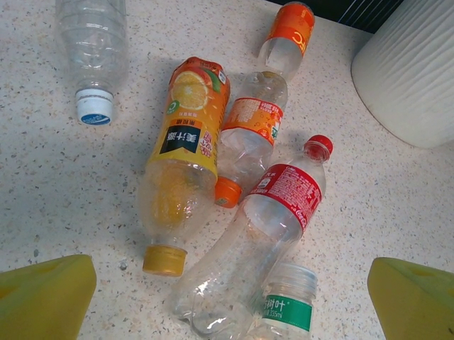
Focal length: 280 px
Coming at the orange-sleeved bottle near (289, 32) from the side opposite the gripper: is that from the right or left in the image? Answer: right
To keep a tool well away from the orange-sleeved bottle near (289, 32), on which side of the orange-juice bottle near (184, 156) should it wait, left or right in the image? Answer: left
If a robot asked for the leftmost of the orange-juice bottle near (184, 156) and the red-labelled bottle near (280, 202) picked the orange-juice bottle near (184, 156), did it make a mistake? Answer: no
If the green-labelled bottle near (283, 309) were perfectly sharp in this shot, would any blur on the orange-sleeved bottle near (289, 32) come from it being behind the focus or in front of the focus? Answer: behind the focus
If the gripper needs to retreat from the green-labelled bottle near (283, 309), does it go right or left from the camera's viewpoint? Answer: left
